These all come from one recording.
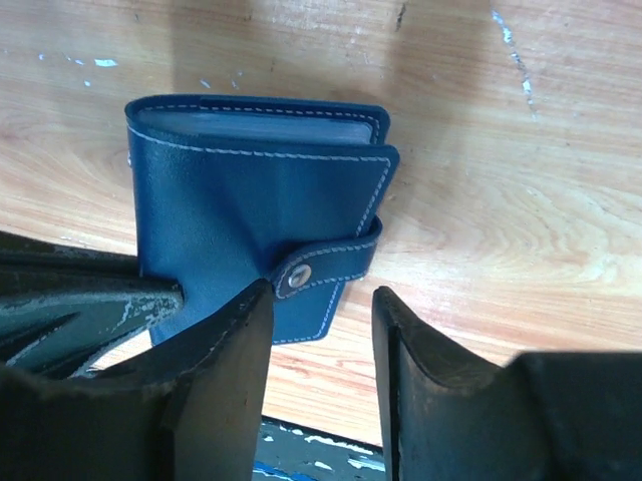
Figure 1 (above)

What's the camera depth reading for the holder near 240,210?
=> approx. 12.5 centimetres
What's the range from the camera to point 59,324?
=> approx. 12.4 centimetres
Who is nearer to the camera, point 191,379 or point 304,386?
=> point 191,379
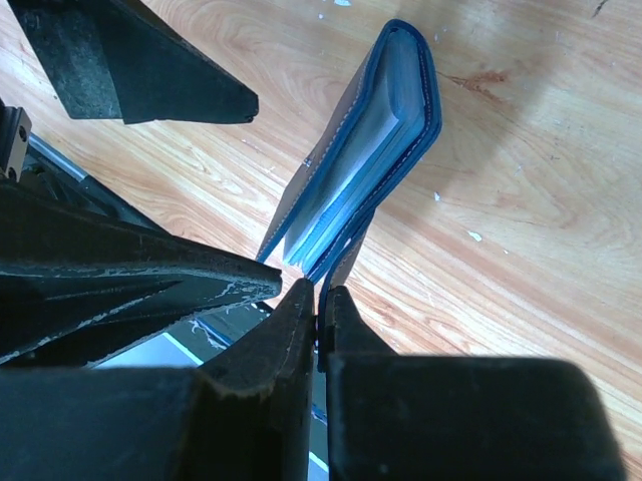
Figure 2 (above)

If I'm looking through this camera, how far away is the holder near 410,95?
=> approx. 14.3 centimetres
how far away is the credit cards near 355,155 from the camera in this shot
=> approx. 14.9 centimetres
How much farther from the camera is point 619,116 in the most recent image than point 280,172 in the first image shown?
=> 3.4 centimetres
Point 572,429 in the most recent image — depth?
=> approx. 3.0 centimetres
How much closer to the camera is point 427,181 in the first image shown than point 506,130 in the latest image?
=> 2.6 centimetres
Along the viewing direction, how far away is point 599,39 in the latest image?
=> approx. 14.6 centimetres
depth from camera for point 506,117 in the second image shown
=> approx. 17.4 centimetres
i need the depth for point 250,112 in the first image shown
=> approx. 12.3 centimetres
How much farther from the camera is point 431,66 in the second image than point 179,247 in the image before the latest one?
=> 3.1 centimetres
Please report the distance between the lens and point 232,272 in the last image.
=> approx. 12.8 centimetres
